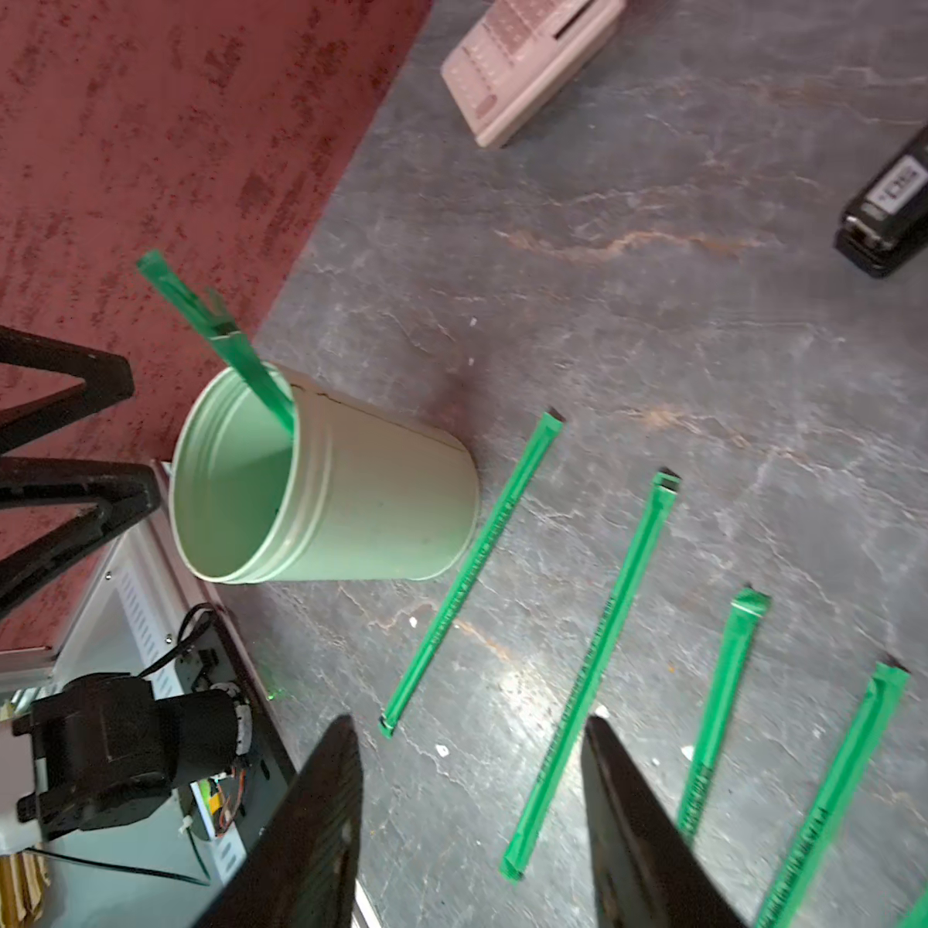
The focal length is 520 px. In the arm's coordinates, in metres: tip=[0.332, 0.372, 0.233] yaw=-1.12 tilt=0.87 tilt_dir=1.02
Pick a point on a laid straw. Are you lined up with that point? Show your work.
Laid straw: at (547, 430)
Going straight down, the gripper lands at: (702, 648)
Error right in the image ~ -0.082 m
Error up in the image ~ 0.123 m
Image right, in the arm's axes = (cos(yaw), sin(yaw)) = (cos(-1.12), sin(-1.12)) = (0.436, -0.900)
Image up, in the arm's axes = (-sin(yaw), cos(yaw)) = (0.900, 0.436)
Move = error right * image right + error up * image up = -0.082 * (0.436, -0.900) + 0.123 * (0.900, 0.436) = (0.075, 0.127) m
Target = tip + move = (0.332, 0.372) + (0.075, 0.127) = (0.407, 0.499) m
Distance to move = sqrt(0.075**2 + 0.127**2) = 0.147 m
Lined up (within 0.02 m)? 0.147 >= 0.02, so no
